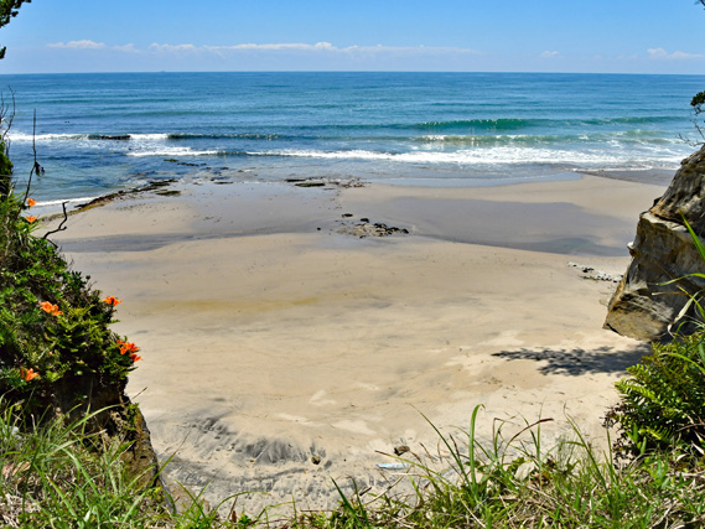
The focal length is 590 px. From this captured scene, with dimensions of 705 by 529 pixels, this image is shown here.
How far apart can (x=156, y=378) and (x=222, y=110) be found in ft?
145

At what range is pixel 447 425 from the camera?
5.14m

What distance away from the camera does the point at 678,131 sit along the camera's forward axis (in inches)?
1317

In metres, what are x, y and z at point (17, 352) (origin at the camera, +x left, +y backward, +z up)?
(1.93, -3.42, -0.51)

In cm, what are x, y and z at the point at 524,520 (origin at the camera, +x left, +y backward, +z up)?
(-70, -236, -104)

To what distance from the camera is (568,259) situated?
11891mm

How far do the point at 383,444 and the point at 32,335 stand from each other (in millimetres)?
2808

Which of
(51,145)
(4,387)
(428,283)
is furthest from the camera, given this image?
(51,145)

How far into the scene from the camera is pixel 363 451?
4.86 metres

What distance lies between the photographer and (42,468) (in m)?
2.48

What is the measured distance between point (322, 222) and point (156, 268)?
465 cm

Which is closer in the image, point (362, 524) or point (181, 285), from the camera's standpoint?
point (362, 524)

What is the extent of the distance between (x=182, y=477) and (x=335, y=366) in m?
2.51

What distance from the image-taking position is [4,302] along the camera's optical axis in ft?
11.7

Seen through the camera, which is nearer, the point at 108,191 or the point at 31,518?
the point at 31,518

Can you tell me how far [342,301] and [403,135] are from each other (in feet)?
84.5

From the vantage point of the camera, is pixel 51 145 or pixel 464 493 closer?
pixel 464 493

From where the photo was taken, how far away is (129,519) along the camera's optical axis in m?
2.41

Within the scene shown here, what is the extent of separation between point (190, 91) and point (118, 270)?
234 ft

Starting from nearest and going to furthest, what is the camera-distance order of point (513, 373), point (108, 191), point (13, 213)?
point (13, 213) → point (513, 373) → point (108, 191)

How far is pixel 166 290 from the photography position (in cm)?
1010

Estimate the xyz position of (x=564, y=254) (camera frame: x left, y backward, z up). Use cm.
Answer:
(-449, -1237, 21)

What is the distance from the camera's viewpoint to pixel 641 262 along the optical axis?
7218 mm
